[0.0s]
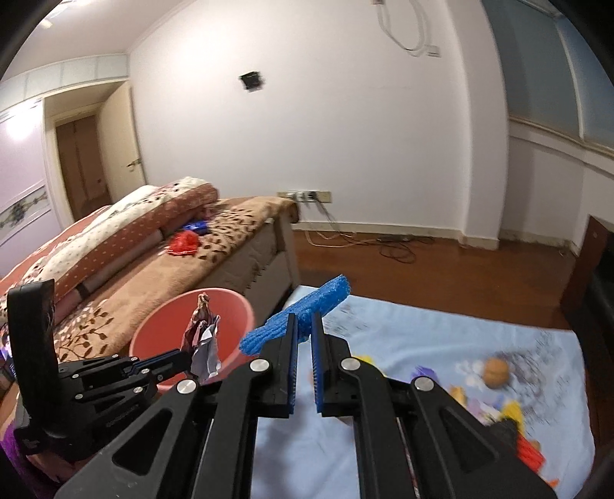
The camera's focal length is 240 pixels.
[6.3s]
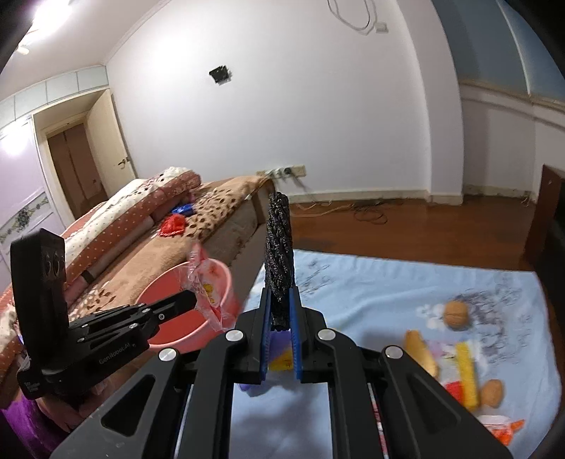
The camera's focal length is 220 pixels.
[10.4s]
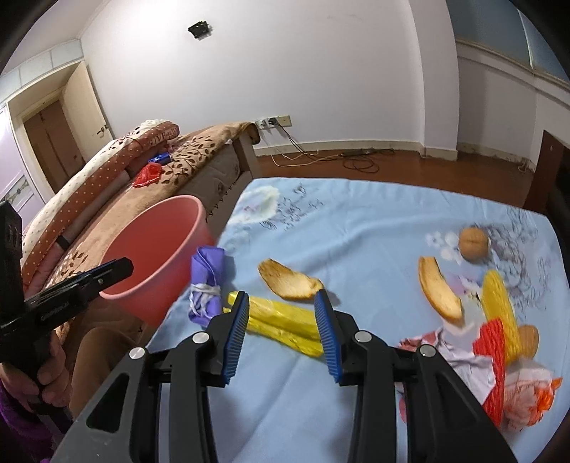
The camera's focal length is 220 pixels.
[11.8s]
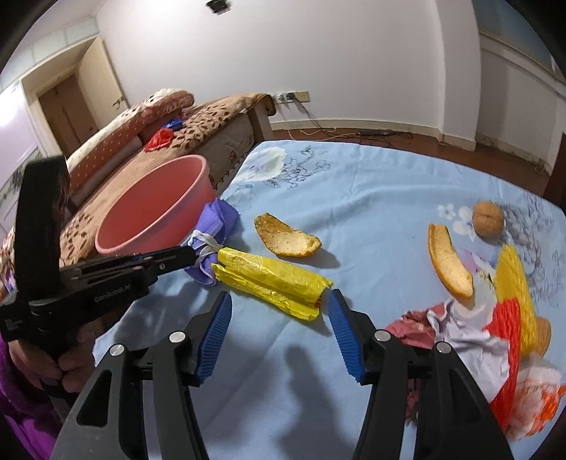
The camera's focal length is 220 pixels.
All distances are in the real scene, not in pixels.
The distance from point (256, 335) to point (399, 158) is 25.9 centimeters.
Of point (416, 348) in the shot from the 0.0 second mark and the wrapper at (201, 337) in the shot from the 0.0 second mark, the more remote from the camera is point (416, 348) in the shot from the 0.0 second mark.
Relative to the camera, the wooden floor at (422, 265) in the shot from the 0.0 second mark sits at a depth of 130.3 centimeters.
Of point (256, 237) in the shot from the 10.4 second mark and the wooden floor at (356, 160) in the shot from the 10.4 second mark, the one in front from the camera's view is point (256, 237) in the shot from the 10.4 second mark.
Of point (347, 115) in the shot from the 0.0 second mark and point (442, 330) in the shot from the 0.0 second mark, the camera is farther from point (347, 115) in the shot from the 0.0 second mark.
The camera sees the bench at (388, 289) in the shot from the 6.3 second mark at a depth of 29.4 centimeters.
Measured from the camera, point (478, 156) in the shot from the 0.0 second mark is 106.2 centimeters away.
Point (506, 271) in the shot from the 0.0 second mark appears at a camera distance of 110.1 centimeters.
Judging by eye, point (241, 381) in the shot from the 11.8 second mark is 13.3 centimeters from the camera.
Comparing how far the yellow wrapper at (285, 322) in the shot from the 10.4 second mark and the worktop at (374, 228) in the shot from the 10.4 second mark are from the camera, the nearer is the yellow wrapper.
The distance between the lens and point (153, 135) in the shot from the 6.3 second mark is 191.9 centimeters.
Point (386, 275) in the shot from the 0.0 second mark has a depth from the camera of 127.8 centimeters.
